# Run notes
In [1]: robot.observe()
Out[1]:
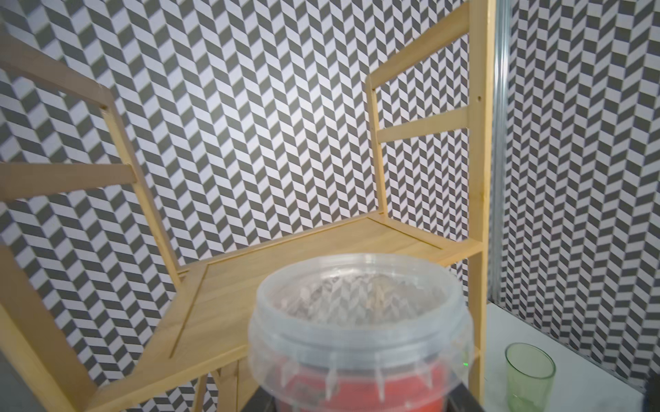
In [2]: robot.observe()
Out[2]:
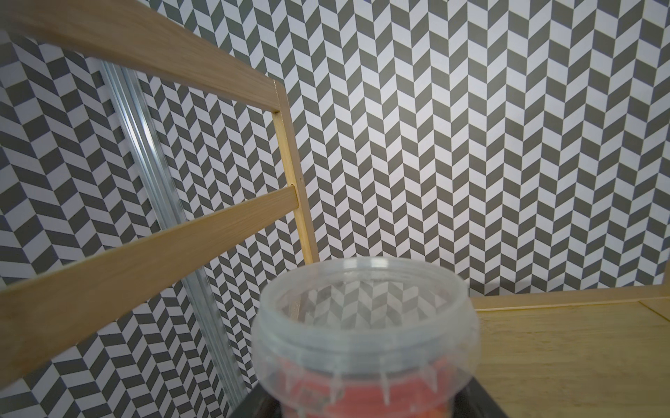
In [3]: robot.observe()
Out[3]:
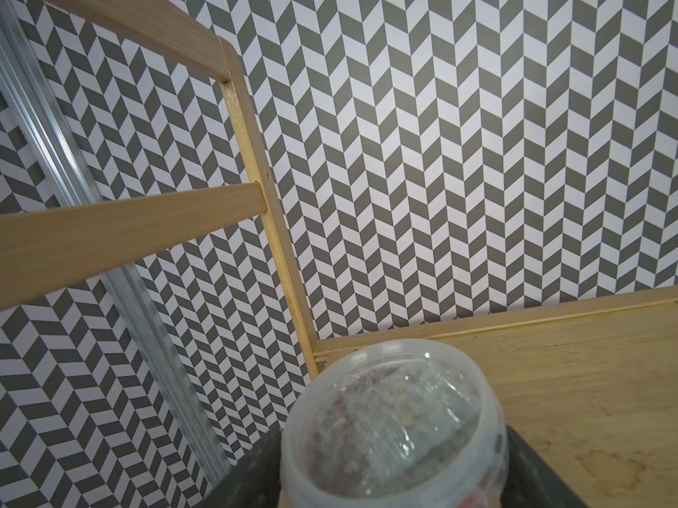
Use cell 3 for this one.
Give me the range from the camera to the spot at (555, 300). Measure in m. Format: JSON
{"estimate_m": 0.387}
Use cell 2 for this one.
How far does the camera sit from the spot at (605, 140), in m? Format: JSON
{"estimate_m": 0.335}
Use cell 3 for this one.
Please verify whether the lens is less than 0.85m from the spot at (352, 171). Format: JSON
{"estimate": true}
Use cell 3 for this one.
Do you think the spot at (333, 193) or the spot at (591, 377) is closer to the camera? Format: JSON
{"estimate": "spot at (591, 377)"}
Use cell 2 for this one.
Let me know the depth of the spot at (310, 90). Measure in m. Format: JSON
{"estimate_m": 0.385}
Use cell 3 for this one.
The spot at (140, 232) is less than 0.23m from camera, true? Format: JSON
{"estimate": true}
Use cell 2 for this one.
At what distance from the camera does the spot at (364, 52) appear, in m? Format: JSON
{"estimate_m": 0.354}
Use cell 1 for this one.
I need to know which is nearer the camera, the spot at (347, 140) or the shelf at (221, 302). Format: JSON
{"estimate": "shelf at (221, 302)"}
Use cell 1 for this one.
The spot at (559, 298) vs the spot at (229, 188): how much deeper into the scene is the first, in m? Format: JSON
{"estimate_m": 0.170}
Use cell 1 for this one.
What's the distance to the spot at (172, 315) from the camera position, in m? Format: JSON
{"estimate_m": 0.216}
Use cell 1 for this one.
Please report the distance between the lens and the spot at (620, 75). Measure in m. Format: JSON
{"estimate_m": 0.471}
